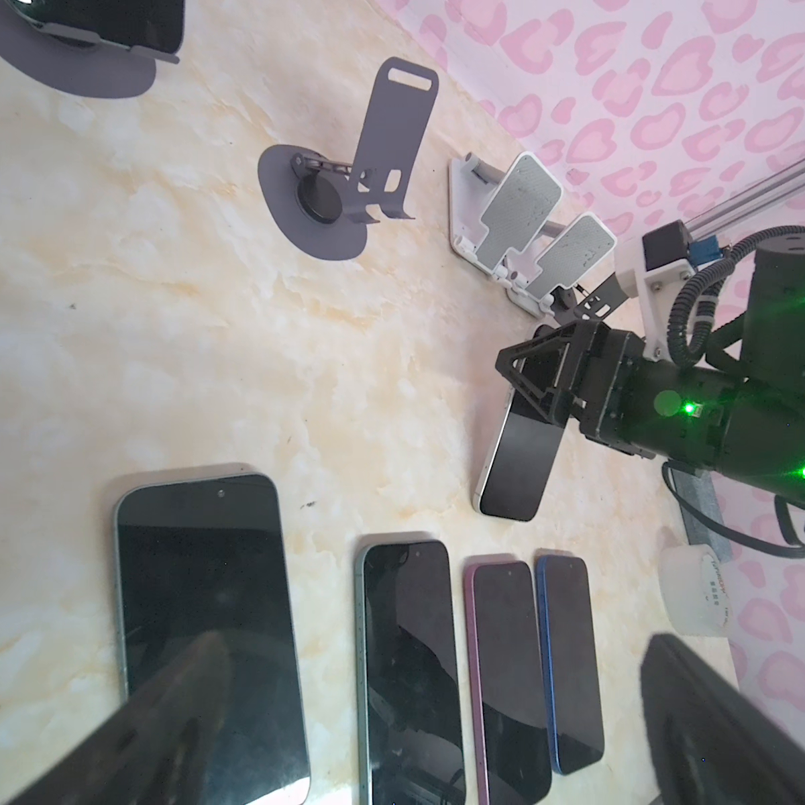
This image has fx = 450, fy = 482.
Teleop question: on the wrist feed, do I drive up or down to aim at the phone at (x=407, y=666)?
down
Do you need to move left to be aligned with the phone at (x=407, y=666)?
yes
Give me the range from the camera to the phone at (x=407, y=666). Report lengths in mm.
263 mm
